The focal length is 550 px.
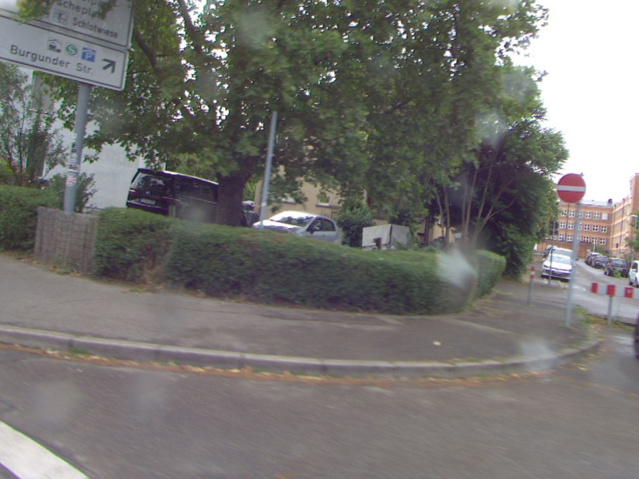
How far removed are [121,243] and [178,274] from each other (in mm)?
907

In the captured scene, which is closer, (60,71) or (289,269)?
(289,269)

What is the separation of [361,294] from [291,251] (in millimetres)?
1317

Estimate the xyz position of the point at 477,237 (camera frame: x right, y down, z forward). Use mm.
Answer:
(7208, -76, 24483)

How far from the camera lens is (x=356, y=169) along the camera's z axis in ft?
35.2

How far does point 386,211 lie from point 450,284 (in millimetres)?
3739

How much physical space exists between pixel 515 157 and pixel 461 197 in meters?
5.31

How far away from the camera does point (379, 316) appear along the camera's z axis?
874 cm

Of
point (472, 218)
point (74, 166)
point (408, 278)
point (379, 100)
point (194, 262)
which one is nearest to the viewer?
point (194, 262)

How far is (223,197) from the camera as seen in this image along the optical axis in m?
14.7

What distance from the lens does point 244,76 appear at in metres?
8.47

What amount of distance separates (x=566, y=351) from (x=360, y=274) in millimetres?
3203

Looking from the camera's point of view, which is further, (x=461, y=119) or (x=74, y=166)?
(x=74, y=166)

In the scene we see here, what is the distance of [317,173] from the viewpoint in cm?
978

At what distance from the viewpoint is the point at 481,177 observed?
86.5 ft

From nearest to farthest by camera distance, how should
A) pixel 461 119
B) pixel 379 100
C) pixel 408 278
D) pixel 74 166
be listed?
pixel 408 278, pixel 461 119, pixel 379 100, pixel 74 166

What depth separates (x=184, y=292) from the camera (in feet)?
27.1

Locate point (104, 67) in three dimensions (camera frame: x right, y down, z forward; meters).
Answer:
(-3.64, -2.82, 9.55)

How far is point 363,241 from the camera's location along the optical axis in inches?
1039

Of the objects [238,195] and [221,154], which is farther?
[238,195]

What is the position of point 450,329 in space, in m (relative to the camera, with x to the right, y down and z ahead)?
(2.01, 1.31, 8.27)

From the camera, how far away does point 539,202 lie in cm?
2446

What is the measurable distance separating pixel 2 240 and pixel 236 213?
609 centimetres
